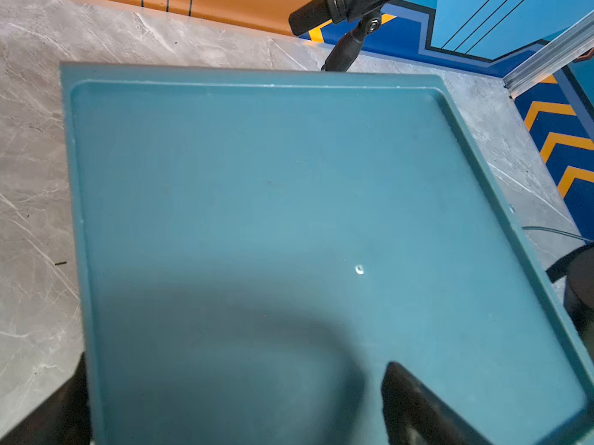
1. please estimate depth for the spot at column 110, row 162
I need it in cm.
About 8.8 centimeters.
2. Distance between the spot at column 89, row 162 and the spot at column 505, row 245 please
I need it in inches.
Approximately 7.2 inches.
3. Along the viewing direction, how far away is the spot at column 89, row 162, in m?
Looks like 0.085 meters.
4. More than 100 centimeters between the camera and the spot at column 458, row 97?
No
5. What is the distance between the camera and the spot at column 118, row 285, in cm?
It's roughly 8.1 centimeters from the lens.
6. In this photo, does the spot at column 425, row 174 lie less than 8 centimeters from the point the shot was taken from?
No
